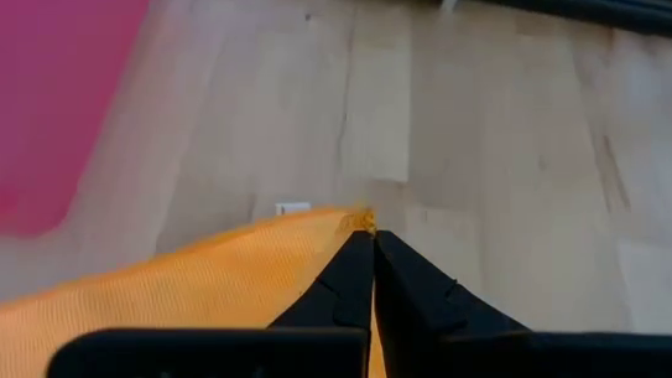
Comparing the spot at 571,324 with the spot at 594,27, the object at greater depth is the spot at 594,27.
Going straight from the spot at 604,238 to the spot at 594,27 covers 208 millimeters.
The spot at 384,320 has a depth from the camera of 90 millimeters.
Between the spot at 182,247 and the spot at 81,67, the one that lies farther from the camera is the spot at 81,67.
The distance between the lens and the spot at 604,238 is 260 millimeters.
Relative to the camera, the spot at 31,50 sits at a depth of 266 millimeters.
